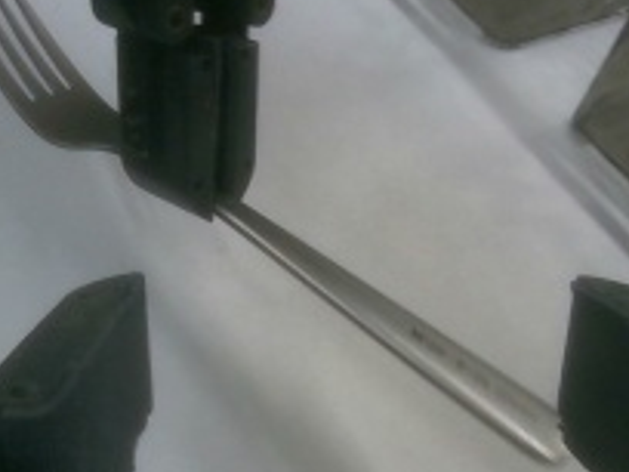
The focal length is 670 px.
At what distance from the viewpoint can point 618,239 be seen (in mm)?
243

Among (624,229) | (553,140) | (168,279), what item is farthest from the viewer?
(553,140)

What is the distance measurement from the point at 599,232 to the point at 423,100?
0.09 metres

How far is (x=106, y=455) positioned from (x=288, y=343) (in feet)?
0.40

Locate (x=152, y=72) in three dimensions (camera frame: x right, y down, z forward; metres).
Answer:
(-0.034, -0.034, 0.142)

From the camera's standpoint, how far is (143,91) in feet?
0.48

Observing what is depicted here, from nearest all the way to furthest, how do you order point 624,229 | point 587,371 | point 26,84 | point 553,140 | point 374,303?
point 587,371 < point 374,303 < point 26,84 < point 624,229 < point 553,140

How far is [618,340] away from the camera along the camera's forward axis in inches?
3.47

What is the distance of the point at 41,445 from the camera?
65 millimetres

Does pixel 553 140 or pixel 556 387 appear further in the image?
pixel 553 140

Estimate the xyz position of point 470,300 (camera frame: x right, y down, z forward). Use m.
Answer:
(0.050, 0.021, 0.217)

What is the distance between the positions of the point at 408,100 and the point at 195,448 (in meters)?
0.16

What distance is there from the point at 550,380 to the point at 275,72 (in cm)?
15.7

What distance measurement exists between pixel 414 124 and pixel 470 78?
0.04 meters

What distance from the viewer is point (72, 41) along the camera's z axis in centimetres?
27.0

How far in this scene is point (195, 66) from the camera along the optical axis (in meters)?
0.14

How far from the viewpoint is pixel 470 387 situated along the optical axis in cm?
13.8

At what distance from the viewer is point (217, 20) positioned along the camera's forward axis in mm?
150

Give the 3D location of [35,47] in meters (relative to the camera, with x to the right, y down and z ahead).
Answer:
(-0.083, -0.056, 0.199)

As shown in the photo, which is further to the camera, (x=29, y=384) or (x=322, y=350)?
(x=322, y=350)

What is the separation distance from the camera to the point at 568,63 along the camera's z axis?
0.30 metres

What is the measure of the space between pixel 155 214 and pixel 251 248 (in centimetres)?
3.4

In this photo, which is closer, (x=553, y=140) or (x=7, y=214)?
(x=7, y=214)
